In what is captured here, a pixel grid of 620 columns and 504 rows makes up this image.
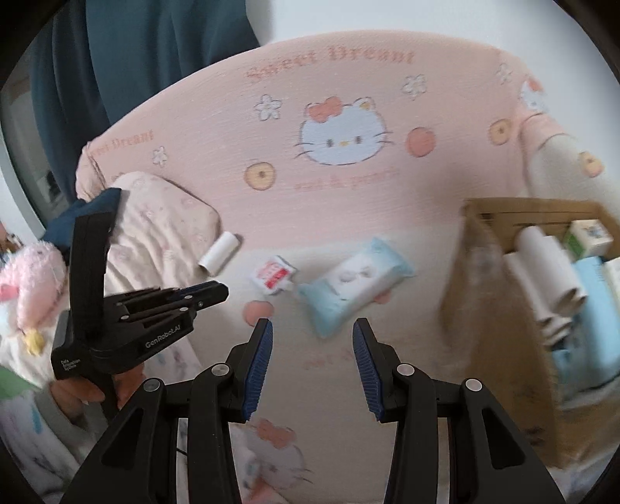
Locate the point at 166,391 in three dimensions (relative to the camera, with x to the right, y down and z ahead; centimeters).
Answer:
(-5.0, 4.7, 6.3)

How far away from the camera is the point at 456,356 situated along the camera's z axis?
9.14 inches

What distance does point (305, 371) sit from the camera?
0.296m

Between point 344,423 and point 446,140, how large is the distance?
0.525m

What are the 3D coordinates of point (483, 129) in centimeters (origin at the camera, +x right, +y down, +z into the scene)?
(37.0, -27.5, 34.6)

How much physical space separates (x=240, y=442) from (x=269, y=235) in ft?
1.300

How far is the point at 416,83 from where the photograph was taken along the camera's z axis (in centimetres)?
34.3

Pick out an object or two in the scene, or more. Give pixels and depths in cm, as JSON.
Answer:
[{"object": "cardboard box", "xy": [500, 330], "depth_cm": 13.3}]

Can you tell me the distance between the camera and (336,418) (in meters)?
0.243

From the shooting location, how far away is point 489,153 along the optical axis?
363 millimetres

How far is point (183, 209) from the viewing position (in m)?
0.481

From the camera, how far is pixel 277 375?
0.300 metres

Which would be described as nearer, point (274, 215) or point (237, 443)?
point (237, 443)

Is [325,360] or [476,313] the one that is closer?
[476,313]

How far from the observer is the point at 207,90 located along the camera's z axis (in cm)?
38.4

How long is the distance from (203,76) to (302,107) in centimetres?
24.2

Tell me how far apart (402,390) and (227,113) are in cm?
53.2

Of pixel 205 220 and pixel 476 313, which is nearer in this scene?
pixel 476 313
